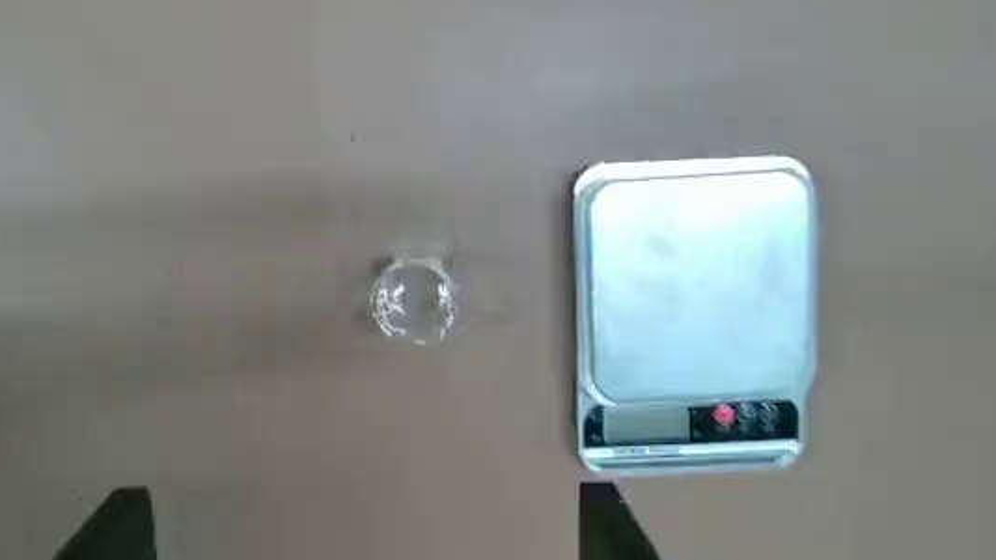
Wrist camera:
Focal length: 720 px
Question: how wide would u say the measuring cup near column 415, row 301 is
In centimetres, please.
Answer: About 5.7 cm.

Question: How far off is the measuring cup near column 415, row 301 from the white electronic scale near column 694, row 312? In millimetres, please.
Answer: Close to 176 mm.

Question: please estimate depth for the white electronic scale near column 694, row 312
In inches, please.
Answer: Approximately 17.4 in.

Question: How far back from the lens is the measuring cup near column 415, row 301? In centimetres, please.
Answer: The camera is 47.9 cm from the measuring cup near column 415, row 301.

